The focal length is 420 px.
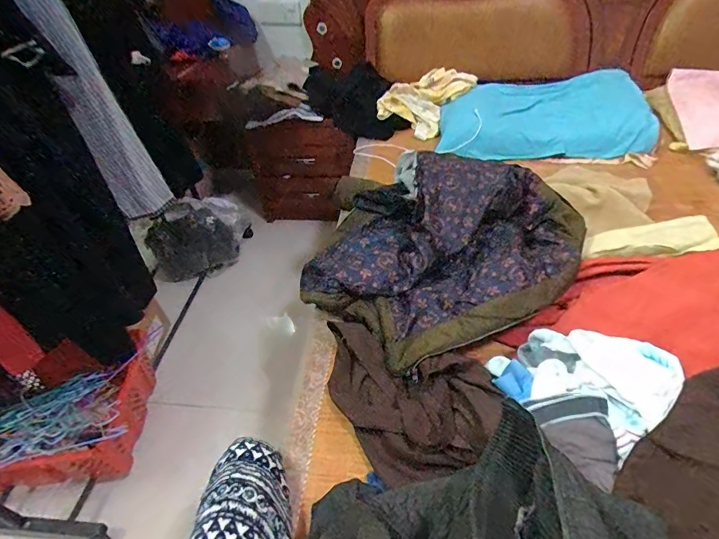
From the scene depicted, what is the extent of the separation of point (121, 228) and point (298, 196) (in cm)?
91.8

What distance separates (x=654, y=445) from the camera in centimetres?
57.0

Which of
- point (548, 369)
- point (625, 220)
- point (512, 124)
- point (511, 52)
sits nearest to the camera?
point (548, 369)

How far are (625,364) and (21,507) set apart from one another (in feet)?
4.498

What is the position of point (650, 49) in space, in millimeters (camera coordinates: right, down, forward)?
(1006, -759, 1453)

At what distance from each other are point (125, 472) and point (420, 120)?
139.8 cm

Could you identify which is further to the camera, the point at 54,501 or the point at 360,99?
the point at 360,99

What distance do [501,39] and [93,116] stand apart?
1376 mm

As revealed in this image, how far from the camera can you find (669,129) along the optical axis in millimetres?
1355

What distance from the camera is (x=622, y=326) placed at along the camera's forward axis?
731 millimetres

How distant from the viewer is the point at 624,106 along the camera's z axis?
4.359 feet

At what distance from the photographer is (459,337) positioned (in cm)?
74.9

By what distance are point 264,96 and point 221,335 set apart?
103.2 cm

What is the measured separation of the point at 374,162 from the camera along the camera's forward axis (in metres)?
1.334

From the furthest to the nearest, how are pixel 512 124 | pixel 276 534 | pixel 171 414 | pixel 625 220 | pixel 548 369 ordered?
pixel 512 124, pixel 171 414, pixel 625 220, pixel 548 369, pixel 276 534

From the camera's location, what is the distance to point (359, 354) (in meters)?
0.793

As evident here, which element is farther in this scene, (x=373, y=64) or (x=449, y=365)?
(x=373, y=64)

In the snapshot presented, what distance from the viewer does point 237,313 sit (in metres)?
1.918

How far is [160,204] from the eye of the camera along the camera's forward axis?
1192mm

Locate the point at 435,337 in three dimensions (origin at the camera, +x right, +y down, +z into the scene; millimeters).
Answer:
(138, 124, 765)

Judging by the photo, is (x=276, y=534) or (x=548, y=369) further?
(x=548, y=369)

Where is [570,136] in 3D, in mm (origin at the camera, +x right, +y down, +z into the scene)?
(654, -413, 1305)

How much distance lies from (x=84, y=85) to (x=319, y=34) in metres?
1.043
